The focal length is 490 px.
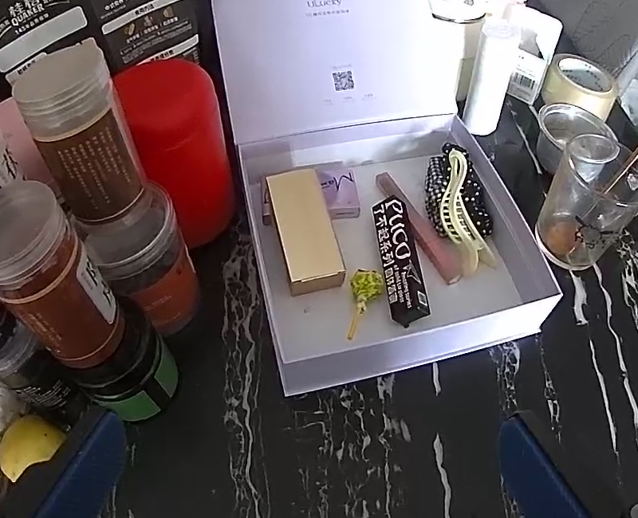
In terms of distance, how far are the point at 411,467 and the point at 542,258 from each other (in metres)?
0.194

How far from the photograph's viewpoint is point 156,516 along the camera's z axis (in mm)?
309

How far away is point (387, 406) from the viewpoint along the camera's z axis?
0.361 m

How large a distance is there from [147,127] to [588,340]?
40.5 cm

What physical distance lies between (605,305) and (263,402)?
1.070ft

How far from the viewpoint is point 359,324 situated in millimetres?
398

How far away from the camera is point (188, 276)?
0.373 meters

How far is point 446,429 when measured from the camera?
34.9cm

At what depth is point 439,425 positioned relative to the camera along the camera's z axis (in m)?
0.351

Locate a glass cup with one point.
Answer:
(589,213)

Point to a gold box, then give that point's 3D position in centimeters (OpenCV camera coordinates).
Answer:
(304, 233), at (-1.2, -2.0, 39.7)

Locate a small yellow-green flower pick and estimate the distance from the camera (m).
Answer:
(364, 293), 0.392 m

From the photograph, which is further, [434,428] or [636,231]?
[636,231]

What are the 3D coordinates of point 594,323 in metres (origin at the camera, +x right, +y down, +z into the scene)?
(0.254, 0.058, 0.397)

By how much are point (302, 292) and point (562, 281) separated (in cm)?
24.6

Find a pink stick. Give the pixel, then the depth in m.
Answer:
(418, 229), 0.439 m

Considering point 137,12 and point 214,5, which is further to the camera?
point 214,5

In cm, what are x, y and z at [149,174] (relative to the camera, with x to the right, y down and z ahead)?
(-12.7, -6.4, 35.1)

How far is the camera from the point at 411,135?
48.2cm

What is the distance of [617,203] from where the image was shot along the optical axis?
1.108ft

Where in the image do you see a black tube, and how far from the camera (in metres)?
(398, 265), 0.404 metres

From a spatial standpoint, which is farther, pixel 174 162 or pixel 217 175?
pixel 217 175

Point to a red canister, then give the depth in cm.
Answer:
[175, 150], 34.6 cm
